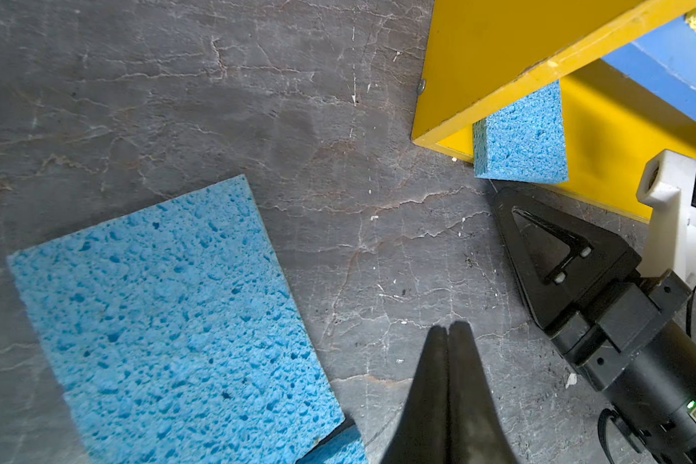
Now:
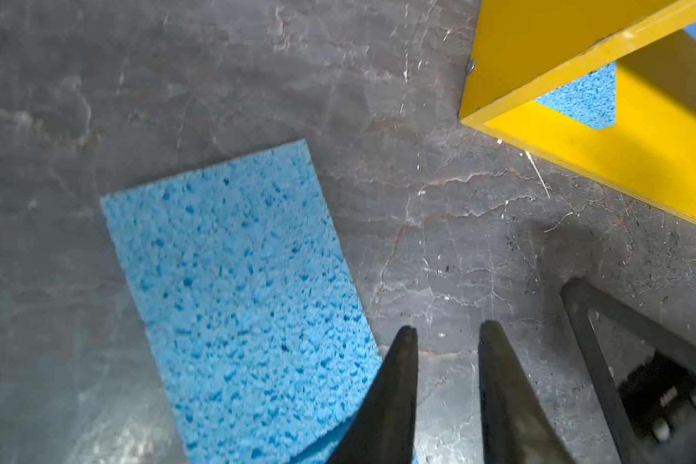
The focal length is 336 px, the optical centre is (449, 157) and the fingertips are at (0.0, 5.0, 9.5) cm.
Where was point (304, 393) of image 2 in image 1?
[249, 441]
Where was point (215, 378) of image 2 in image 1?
[147, 437]
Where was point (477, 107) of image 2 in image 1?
[426, 129]
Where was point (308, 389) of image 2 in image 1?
[253, 436]
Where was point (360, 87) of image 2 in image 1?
[306, 114]
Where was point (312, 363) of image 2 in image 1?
[258, 407]
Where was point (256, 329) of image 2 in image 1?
[193, 379]
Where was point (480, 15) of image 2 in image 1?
[430, 35]
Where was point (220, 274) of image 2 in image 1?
[151, 325]
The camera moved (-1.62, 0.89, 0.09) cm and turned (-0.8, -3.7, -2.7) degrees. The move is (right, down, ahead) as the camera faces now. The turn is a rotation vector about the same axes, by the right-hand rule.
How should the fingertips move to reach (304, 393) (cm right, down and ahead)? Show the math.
Same point in image 1: (249, 441)
Lens distortion: small
Corrected for the turn = (249, 441) rotated by (0.8, 3.7, 2.7) degrees = (267, 414)
Parallax in x = 267 − 304 = -37 px
Pixels from centre = 267 − 449 = -182 px
Depth = (focal length × move right − pixels from centre × move ahead) ÷ parallax = (336 × (-1.62) − (-182) × 0.09) ÷ (-37) = (-544.32 − (-16.38)) ÷ (-37) = -527.94 ÷ (-37) = 14.3 cm
Right of the camera ≈ -6.2 cm
Down from the camera ≈ 9.4 cm
From the fingertips = (right, down, depth) − fingertips = (-6.2, 9.4, 14.3) − (0.0, 5.0, 9.5) = (-6.2, 4.4, 4.8) cm
Would closing now pinch that exact spot? no
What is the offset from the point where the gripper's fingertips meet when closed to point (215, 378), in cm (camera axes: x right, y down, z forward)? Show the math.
Same point in image 1: (147, 437)
Lens distortion: small
Corrected for the turn = (147, 437) rotated by (0.8, 3.7, 2.7) degrees = (175, 401)
Parallax in x = 175 − 215 = -40 px
Pixels from centre = 175 − 449 = -274 px
Depth = (focal length × move right − pixels from centre × move ahead) ÷ parallax = (336 × (-1.62) − (-274) × 0.09) ÷ (-40) = (-544.32 − (-24.66)) ÷ (-40) = -519.66 ÷ (-40) = 13.0 cm
Right of the camera ≈ -9.1 cm
Down from the camera ≈ 8.0 cm
From the fingertips = (right, down, depth) − fingertips = (-9.1, 8.0, 13.0) − (0.0, 5.0, 9.5) = (-9.1, 3.0, 3.5) cm
Would closing now pinch that exact spot? no
